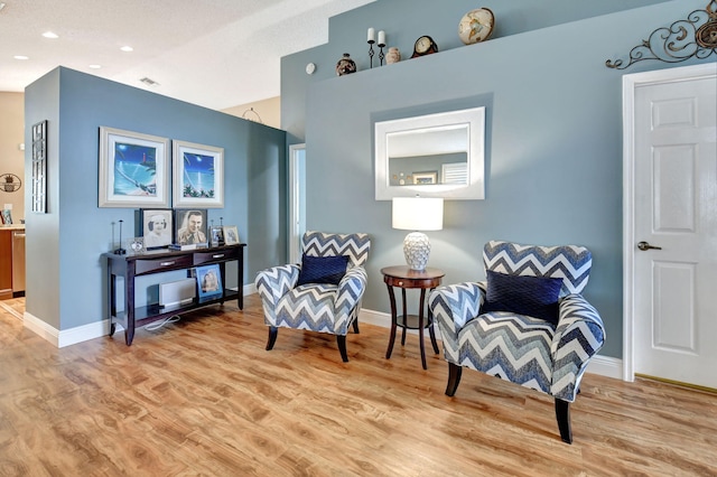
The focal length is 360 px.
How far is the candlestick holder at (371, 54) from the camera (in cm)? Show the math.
Edges: (371, 40), (372, 68)
Real size: about 29.9 cm
Size in the image = sqrt((372 - 371)^2 + (68 - 40)^2) = 28 px
Depth = focal length * real size / size in the image = 360 * 29.9 / 28 = 384.4 cm
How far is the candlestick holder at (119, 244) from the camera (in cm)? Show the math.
Edges: (118, 220), (121, 255)
Real size: about 31.1 cm
Size in the image = sqrt((121 - 118)^2 + (255 - 220)^2) = 35 px
Depth = focal length * real size / size in the image = 360 * 31.1 / 35 = 319.9 cm
